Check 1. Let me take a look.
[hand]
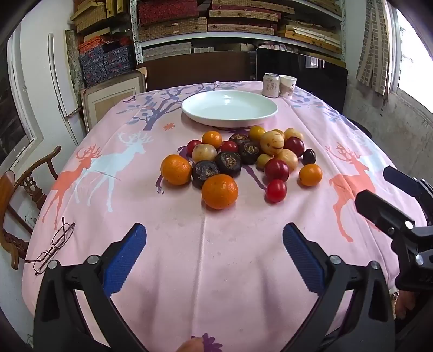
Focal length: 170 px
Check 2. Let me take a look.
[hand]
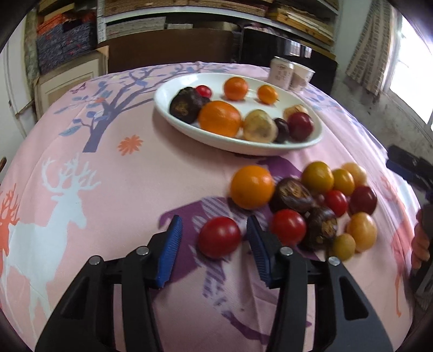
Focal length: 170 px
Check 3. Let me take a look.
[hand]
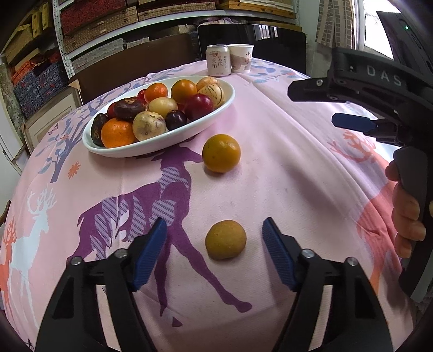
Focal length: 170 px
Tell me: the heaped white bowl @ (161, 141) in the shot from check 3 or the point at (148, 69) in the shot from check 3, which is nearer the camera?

Closer: the heaped white bowl @ (161, 141) in the shot from check 3

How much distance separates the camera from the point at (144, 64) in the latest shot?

Roughly 84.2 centimetres.

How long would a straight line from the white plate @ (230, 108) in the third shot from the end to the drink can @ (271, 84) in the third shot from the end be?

They're about 22.0 centimetres apart.

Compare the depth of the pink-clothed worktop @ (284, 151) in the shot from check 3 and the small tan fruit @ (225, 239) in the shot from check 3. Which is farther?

I think the pink-clothed worktop.

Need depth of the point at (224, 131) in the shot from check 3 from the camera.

Looks like 21.3 centimetres.

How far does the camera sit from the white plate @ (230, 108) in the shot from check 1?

The white plate @ (230, 108) in the shot from check 1 sits about 45.1 centimetres away.

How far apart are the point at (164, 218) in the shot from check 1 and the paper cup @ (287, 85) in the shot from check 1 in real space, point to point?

About 60.3 centimetres.

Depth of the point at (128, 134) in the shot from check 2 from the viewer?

Looks like 19.2 centimetres.

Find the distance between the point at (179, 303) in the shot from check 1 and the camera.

The camera is 13.1 centimetres from the point at (179, 303) in the shot from check 1.

